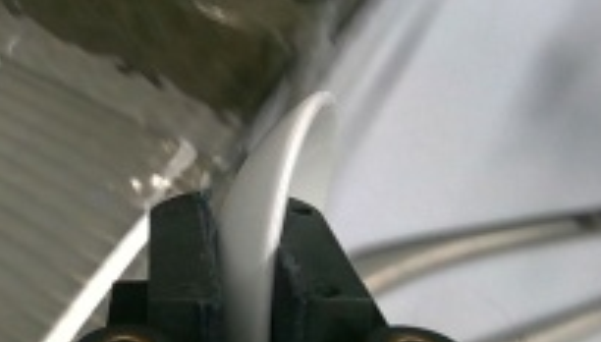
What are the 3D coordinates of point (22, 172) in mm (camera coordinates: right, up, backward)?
(-116, 0, -252)

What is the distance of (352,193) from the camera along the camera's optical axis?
0.282 m

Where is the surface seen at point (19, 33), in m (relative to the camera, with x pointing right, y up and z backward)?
(-0.127, 0.063, -0.274)

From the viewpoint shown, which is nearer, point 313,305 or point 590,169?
point 313,305

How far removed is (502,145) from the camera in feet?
1.036

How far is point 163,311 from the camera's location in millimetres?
77

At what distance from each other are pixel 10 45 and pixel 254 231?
0.776 ft

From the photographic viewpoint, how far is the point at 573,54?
14.31 inches

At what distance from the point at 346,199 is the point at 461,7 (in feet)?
0.492

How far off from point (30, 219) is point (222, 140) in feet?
0.286

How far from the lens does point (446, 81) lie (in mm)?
334

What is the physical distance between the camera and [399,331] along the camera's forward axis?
7.7 centimetres

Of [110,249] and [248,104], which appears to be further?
[248,104]

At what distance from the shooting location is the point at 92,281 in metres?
0.231

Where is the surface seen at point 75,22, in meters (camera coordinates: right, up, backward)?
(-0.092, 0.062, -0.253)

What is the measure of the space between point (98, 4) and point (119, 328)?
0.196 metres

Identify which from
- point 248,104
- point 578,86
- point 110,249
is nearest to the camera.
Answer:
point 110,249

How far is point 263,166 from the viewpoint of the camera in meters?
0.110

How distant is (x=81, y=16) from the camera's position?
0.250 meters

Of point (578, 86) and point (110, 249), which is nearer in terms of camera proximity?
point (110, 249)

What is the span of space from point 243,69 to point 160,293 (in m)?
0.174

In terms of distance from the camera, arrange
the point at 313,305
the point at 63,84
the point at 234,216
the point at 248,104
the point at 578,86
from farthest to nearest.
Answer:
the point at 578,86, the point at 63,84, the point at 248,104, the point at 234,216, the point at 313,305

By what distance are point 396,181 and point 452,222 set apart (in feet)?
0.094
